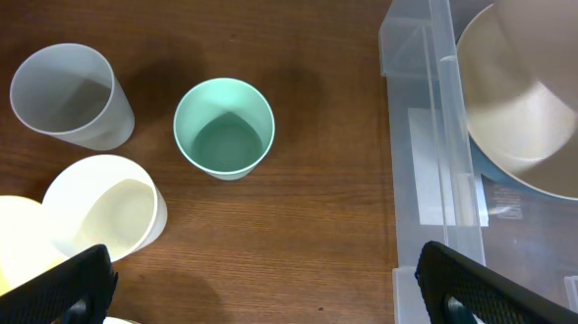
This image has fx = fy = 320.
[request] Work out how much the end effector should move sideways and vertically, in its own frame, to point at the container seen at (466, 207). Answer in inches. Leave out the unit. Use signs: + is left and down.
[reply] [-4.8, 1.8]
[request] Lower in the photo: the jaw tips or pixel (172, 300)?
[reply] pixel (172, 300)
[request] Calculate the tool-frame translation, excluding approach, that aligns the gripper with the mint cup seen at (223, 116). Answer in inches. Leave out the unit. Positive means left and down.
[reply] [1.7, 1.4]
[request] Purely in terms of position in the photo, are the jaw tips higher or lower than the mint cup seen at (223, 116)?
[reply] lower
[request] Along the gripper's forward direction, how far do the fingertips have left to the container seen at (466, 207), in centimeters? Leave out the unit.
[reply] 8.7
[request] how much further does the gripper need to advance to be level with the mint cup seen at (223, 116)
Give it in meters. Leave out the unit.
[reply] 0.220
